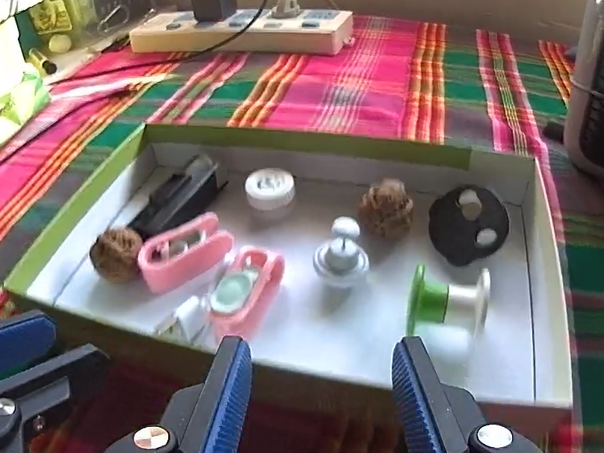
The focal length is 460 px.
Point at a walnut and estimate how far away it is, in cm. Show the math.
Pixel: (385, 213)
Edge pixels: (378, 235), (397, 180)
Size in pixels = √((397 - 378)² + (235 - 180)²) = 58 px
True size ≈ 2.9 cm
Depth = focal length · true size / size in pixels = 460 · 2.9 / 58 = 23.0 cm
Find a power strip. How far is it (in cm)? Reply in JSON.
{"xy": [318, 31], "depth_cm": 41.2}
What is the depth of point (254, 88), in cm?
37.3
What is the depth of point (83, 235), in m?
0.230
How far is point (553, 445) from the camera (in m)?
0.150
